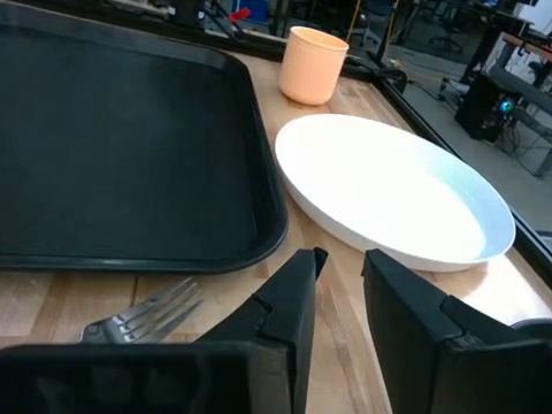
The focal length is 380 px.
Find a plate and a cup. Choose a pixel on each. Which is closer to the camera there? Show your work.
Plate: pixel (393, 189), depth ~ 43.5 cm
Cup: pixel (314, 66), depth ~ 51.8 cm
Compare the depths: 43.5 < 51.8
Closer: plate
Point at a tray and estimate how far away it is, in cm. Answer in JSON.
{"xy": [96, 137], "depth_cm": 35.1}
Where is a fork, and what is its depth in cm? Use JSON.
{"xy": [143, 316], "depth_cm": 21.6}
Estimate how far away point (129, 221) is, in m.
0.284
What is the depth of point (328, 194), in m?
0.384
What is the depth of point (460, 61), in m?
5.081
